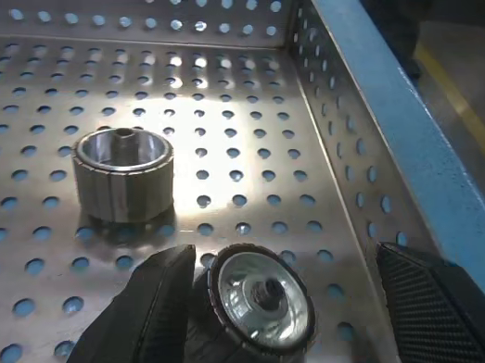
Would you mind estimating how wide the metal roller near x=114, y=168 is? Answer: Close to 3.2 centimetres.
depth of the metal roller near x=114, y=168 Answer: It's about 11.9 centimetres away.
